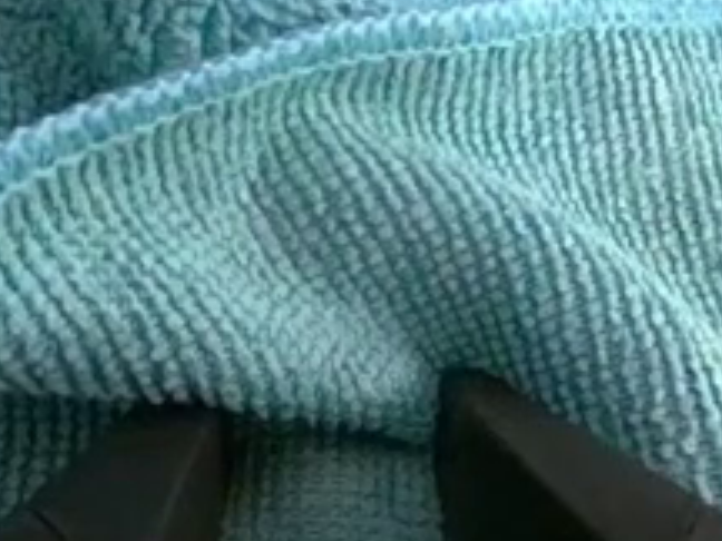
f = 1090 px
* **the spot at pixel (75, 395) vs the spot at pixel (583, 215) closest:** The spot at pixel (75, 395).
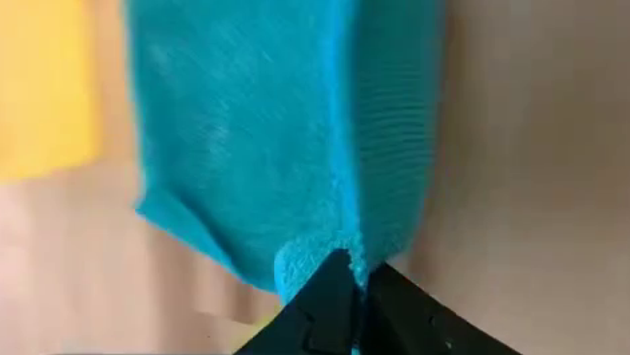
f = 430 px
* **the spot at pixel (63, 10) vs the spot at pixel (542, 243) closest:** The spot at pixel (542, 243).
